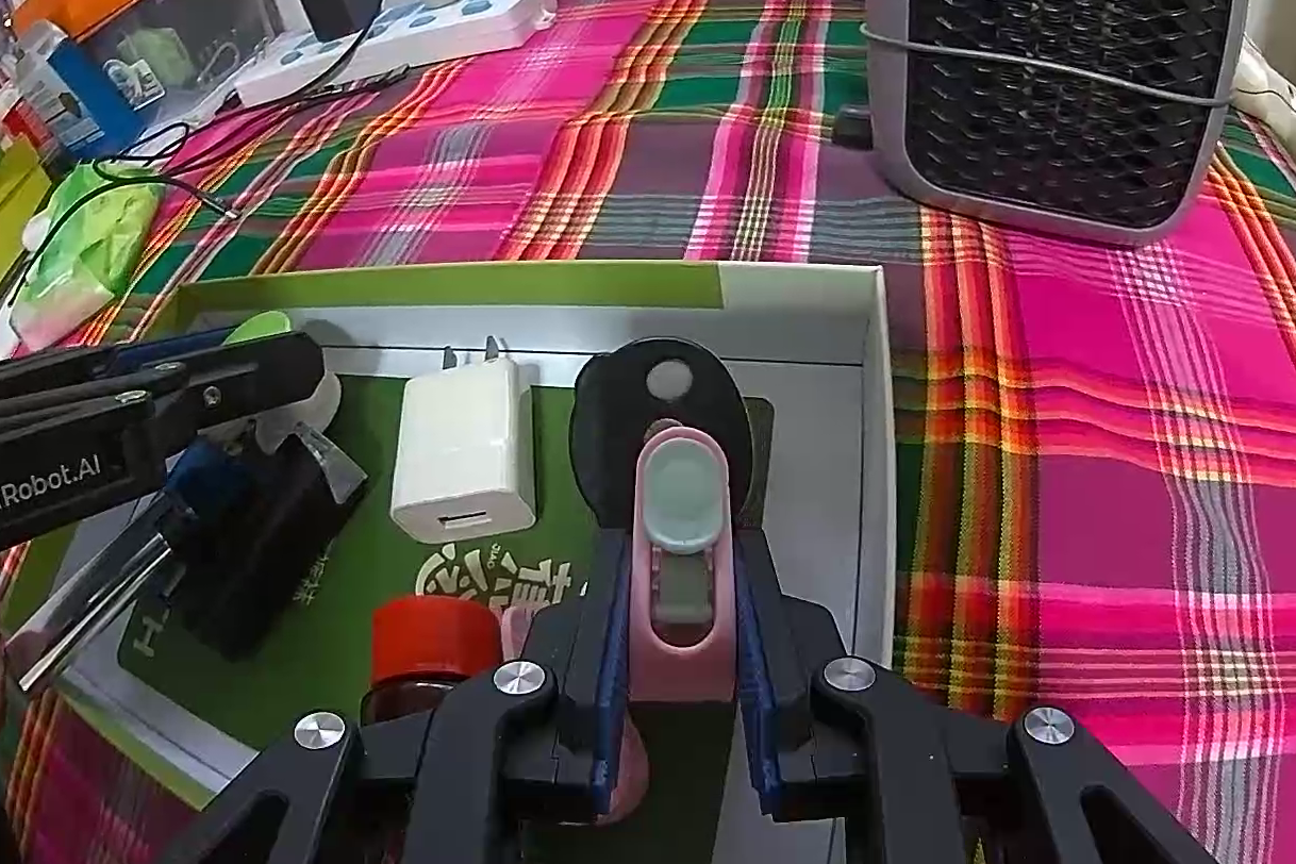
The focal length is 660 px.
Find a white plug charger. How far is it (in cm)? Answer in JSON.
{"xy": [464, 455], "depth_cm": 14.2}
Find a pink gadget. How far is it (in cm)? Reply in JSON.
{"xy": [682, 525], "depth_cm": 11.0}
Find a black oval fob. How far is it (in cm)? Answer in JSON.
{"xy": [657, 402], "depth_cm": 14.0}
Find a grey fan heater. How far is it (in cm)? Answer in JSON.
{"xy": [1050, 22], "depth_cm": 13.2}
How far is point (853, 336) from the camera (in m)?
0.157
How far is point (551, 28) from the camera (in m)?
0.355
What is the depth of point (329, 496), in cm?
15.3
